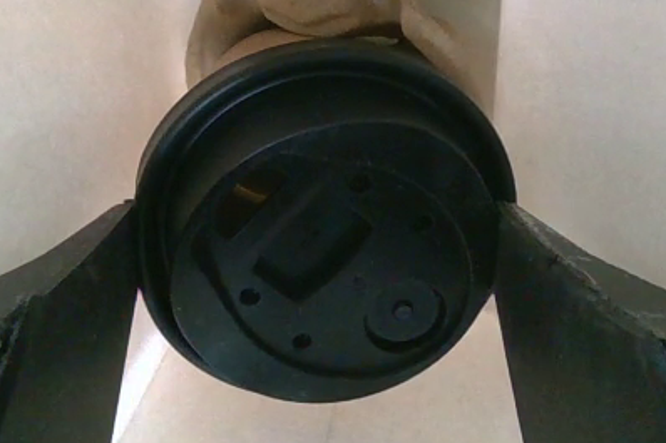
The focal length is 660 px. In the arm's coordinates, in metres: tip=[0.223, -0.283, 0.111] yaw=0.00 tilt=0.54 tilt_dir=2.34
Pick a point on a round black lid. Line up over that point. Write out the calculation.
Round black lid: pixel (322, 243)
Spot straight below the gripper: (319, 223)
Offset right in the image ≈ 0.006 m
Offset up in the image ≈ 0.004 m
Image right, in the arm's axes = (cos(yaw), sin(yaw)) = (cos(0.00), sin(0.00)) = (1.000, 0.000)
Image up, in the arm's axes = (-sin(yaw), cos(yaw)) = (0.000, 1.000)
Move = offset right × image right + offset up × image up = 0.006 × (1.000, 0.000) + 0.004 × (0.000, 1.000) = (0.006, 0.004) m
Target = tip + move = (0.223, -0.283) + (0.006, 0.004) = (0.229, -0.279) m
Distance to move = √(0.006² + 0.004²) = 0.007 m
Lined up before moving (within 0.02 m)? 0.007 < 0.02, so yes
